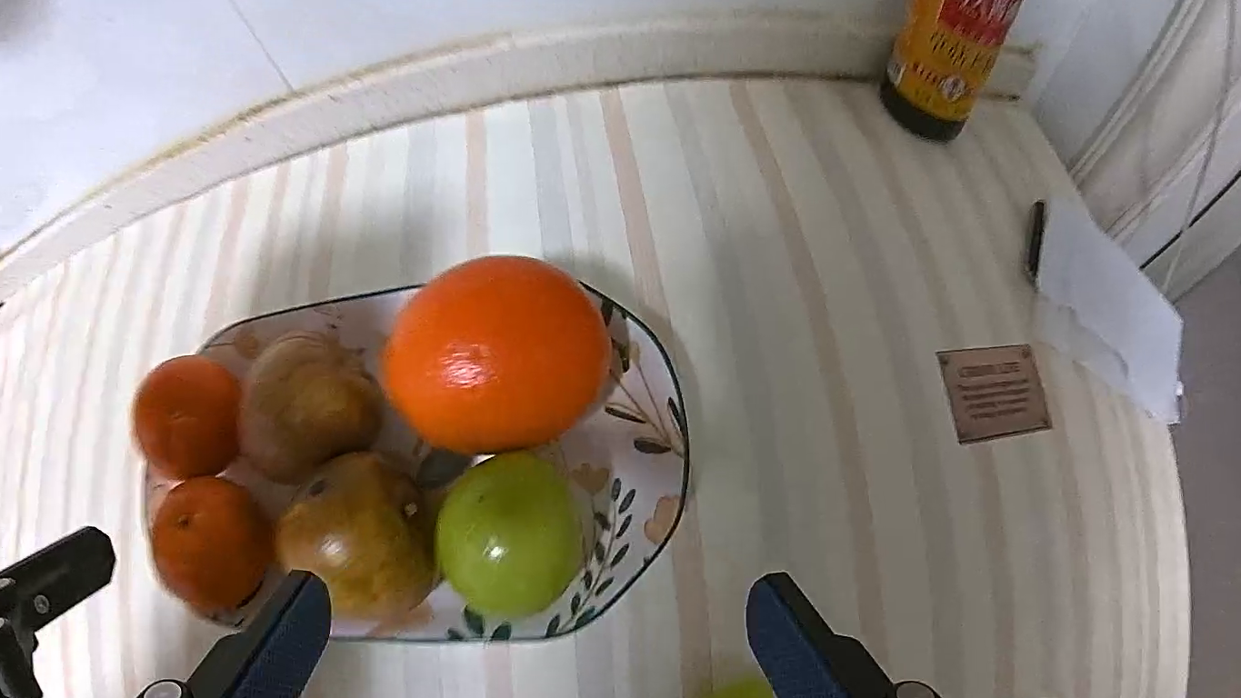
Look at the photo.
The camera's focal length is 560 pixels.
When passing the brown plaque over to the green apple, does the object travel rightward in the photo? -> No.
If you rotated the image a full 360 degrees, which side of the largest orange at (500,352) would the brown plaque be on, right or left? -> Right.
With pixel rows counted downward from the top edge, which has the smaller row number, the green apple or the largest orange at (500,352)? -> The largest orange.
